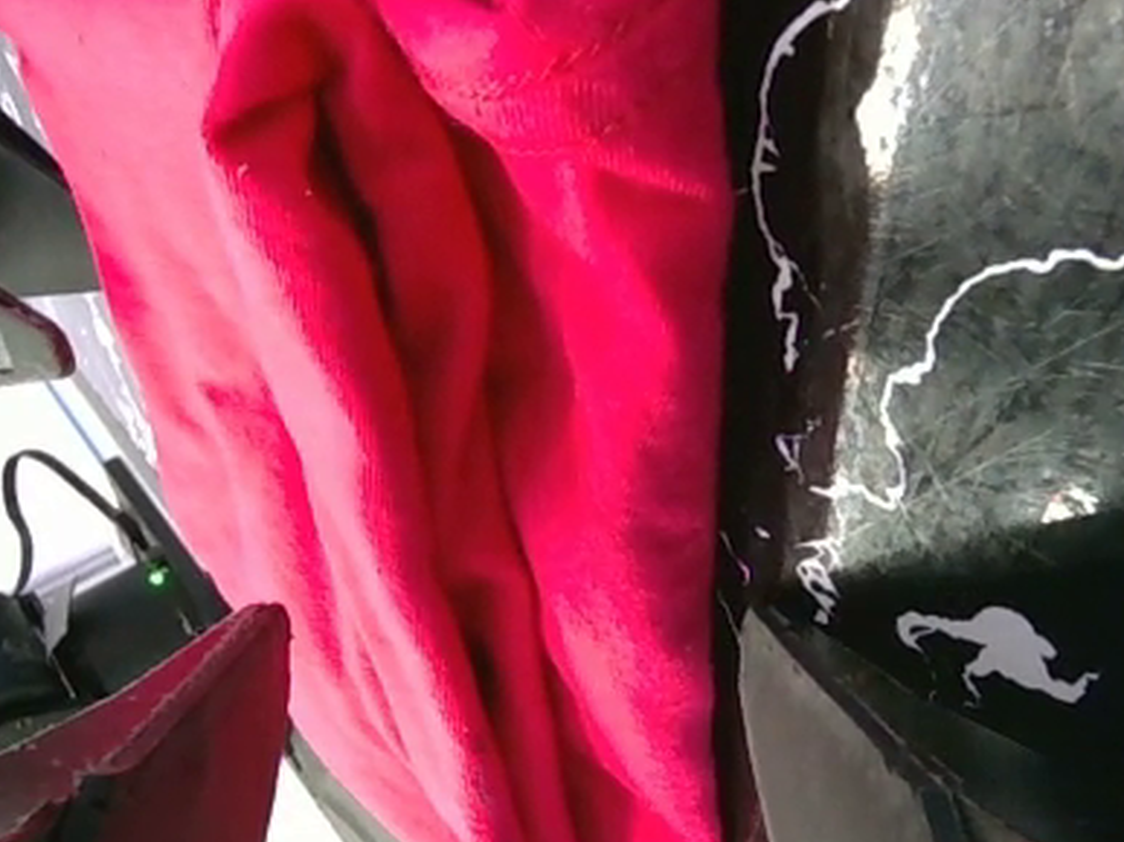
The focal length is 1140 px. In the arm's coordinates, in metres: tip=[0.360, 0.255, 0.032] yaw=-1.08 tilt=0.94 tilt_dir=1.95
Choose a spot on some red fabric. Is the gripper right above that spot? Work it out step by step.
Red fabric: pixel (373, 53)
Spot straight below the gripper: (556, 597)
Gap right in the picture ≈ -0.025 m
Gap up in the picture ≈ 0.068 m
Picture right, in the arm's axes = (cos(yaw), sin(yaw)) = (cos(-1.08), sin(-1.08)) = (0.471, -0.882)
Picture up, in the arm's axes = (-sin(yaw), cos(yaw)) = (0.882, 0.471)
Move = gap right · picture right + gap up · picture up = -0.025 · (0.471, -0.882) + 0.068 · (0.882, 0.471) = (0.048, 0.054) m
Goal = tip + move = (0.360, 0.255) + (0.048, 0.054) = (0.408, 0.309) m
Distance to move = √(0.048² + 0.054²) = 0.072 m
Lined up (within 0.02 m)? 0.072 ≥ 0.02, so no
